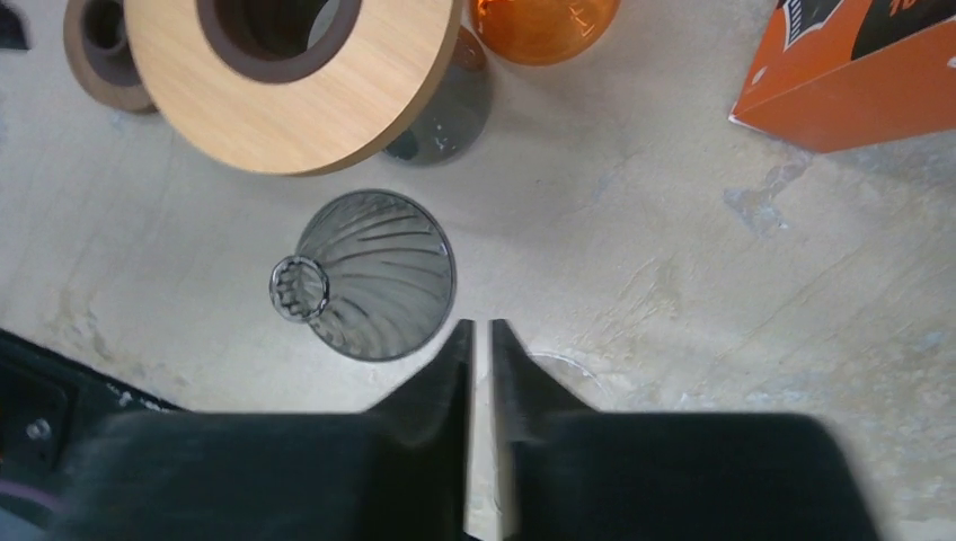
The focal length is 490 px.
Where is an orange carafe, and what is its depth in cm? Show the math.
Position in the image: (536, 33)
Edge pixels: (476, 32), (603, 32)
Apparent span = 603 - 476 = 127 px
Real span: about 7.2 cm
Depth = focal length * real span / apparent span = 490 * 7.2 / 127 = 27.8 cm
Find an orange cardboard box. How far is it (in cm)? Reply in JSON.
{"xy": [851, 78], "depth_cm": 17.5}
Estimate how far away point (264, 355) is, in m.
0.331
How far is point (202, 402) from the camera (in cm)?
34.4
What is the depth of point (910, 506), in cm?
26.1
